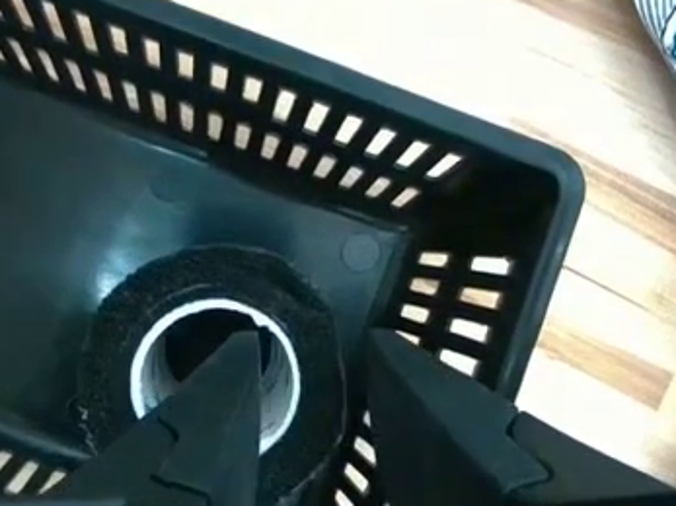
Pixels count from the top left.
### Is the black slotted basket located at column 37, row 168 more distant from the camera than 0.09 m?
Yes

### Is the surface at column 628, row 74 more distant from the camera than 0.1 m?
Yes

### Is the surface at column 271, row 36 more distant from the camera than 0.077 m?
Yes

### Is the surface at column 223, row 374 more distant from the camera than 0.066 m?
Yes

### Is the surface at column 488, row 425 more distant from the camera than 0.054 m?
Yes

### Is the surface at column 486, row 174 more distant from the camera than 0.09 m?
Yes

